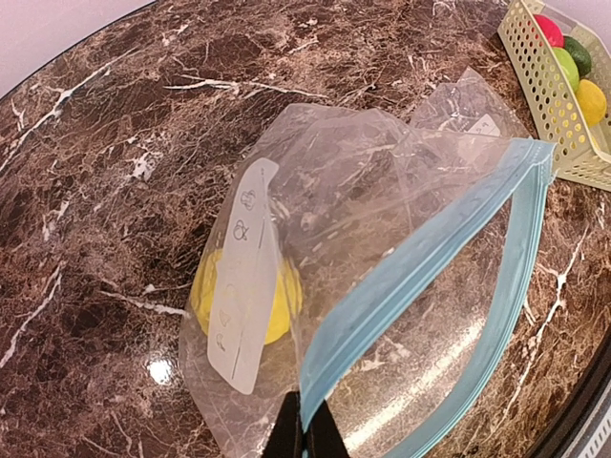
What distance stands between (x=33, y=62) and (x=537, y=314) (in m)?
0.68

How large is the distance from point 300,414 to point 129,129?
30.5cm

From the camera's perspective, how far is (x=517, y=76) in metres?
0.35

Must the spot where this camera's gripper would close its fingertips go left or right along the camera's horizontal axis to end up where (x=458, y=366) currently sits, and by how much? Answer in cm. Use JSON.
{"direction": "right", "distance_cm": 14.0}

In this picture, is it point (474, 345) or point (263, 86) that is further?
point (263, 86)

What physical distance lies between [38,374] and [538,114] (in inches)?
24.45

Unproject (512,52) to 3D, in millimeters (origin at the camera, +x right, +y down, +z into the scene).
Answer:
(314, -259, 358)

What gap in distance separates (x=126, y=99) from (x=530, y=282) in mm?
461

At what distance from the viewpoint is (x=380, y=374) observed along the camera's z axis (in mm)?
242

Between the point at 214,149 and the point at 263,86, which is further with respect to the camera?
the point at 263,86

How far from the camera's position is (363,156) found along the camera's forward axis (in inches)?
11.66

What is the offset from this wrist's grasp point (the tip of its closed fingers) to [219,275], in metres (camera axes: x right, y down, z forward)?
(-0.063, -0.019, 0.156)

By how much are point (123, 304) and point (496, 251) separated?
0.34 meters

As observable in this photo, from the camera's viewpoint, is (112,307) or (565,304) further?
(565,304)

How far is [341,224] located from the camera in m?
0.28

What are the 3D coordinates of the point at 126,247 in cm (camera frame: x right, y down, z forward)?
(-14.6, 1.5, 25.4)

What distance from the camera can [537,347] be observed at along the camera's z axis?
0.839ft

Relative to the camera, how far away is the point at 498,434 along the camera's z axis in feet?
0.75

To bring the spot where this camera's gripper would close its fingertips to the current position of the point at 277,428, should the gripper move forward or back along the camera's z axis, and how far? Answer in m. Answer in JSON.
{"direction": "back", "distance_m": 0.023}

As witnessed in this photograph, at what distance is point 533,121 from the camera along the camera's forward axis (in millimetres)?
337

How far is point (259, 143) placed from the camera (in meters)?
0.29

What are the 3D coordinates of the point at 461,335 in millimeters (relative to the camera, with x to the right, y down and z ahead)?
(146, 93, 256)

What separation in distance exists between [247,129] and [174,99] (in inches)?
3.43

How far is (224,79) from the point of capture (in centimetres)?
30.9

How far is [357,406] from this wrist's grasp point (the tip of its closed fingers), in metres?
0.17

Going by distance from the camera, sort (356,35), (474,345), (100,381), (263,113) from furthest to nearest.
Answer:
1. (356,35)
2. (263,113)
3. (474,345)
4. (100,381)

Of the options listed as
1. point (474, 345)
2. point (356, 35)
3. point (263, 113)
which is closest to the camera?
point (474, 345)
